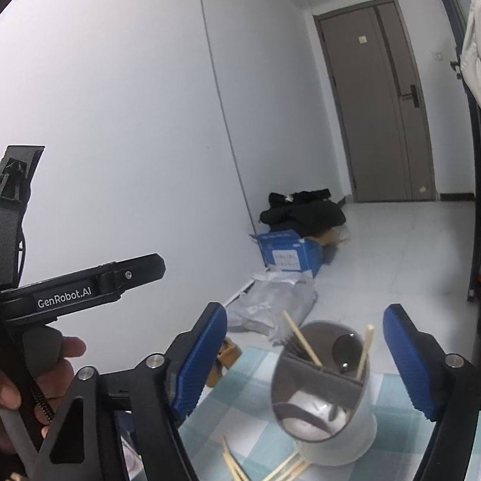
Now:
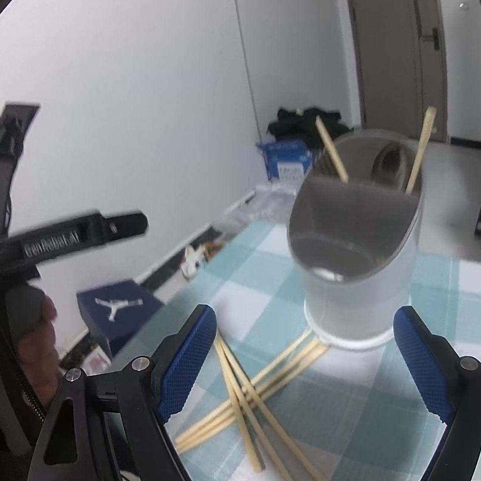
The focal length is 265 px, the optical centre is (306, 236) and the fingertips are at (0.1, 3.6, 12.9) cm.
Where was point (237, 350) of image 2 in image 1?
[243, 464]
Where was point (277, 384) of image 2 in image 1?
out of view
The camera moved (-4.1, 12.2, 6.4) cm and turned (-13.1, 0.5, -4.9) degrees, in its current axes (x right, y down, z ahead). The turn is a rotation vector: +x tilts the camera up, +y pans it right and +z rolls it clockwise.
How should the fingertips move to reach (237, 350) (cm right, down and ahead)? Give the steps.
In image 1: (243, 464)
Lens distortion: too large to triangulate
Estimated depth ≈ 26.1 cm
Right of the camera ≈ -7.5 cm
Down from the camera ≈ 12.3 cm
Offset = (right, down, depth) − fingertips = (-7.5, 12.3, 26.1) − (0.1, 3.6, 12.9) = (-7.6, 8.7, 13.2) cm
Would closing now pinch that exact spot? no
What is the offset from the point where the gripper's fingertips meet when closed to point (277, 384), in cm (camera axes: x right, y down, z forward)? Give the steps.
In image 1: out of view, so can't triangulate
Estimated depth ≈ 22.3 cm
Right of the camera ≈ -2.8 cm
Down from the camera ≈ 14.0 cm
Offset = (right, down, depth) − fingertips = (-2.8, 14.0, 22.3) − (0.1, 3.6, 12.9) = (-2.9, 10.4, 9.4) cm
Would closing now pinch that exact spot? no
